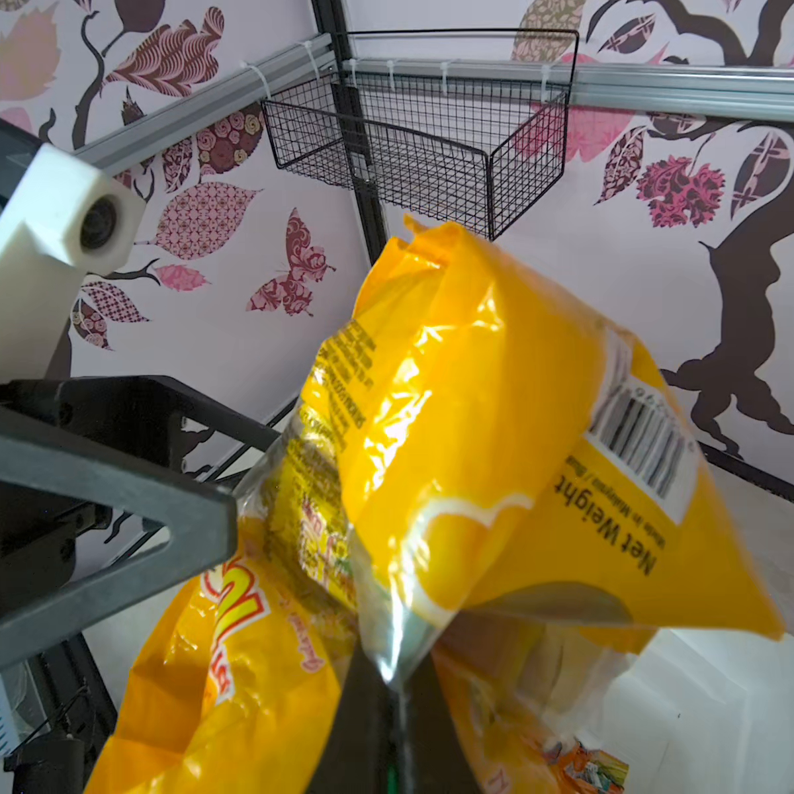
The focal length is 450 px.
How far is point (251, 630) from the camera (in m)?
0.103
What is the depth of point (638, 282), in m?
0.583
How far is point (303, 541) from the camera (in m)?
0.111
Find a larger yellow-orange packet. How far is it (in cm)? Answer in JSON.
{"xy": [529, 497], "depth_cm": 7.6}
